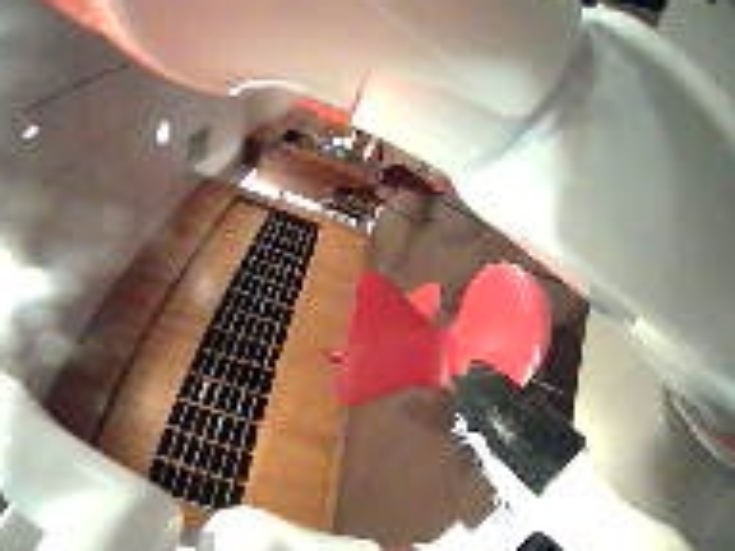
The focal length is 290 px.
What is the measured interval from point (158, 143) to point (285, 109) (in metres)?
2.57

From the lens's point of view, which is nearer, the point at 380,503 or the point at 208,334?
the point at 380,503

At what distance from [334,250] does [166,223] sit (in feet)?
7.71

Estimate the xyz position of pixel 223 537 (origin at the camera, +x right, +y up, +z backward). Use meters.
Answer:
(-0.111, -0.199, -0.150)

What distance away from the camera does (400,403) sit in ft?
6.29

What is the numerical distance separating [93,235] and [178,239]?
1.24 meters

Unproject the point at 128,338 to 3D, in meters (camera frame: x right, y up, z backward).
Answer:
(-2.310, -0.507, -2.236)

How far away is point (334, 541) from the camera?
186mm

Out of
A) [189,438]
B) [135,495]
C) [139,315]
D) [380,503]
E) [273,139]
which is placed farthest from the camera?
[273,139]

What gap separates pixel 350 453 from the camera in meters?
2.29

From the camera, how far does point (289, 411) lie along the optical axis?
250.8 centimetres

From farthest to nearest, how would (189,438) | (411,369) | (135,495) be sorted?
(189,438)
(411,369)
(135,495)

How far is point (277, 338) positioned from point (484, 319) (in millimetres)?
2541

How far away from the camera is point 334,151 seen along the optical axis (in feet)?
15.32

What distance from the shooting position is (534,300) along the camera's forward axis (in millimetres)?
756

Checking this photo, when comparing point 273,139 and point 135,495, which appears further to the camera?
point 273,139

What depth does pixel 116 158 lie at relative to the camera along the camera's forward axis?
80.06 inches

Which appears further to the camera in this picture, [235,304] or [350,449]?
[235,304]

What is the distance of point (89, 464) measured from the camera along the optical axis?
0.13 meters

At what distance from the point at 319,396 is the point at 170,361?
1.53 metres

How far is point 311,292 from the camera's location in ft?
11.82

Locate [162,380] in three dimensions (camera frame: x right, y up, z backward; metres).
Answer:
(-1.895, -0.899, -2.186)

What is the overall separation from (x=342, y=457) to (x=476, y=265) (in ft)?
6.81
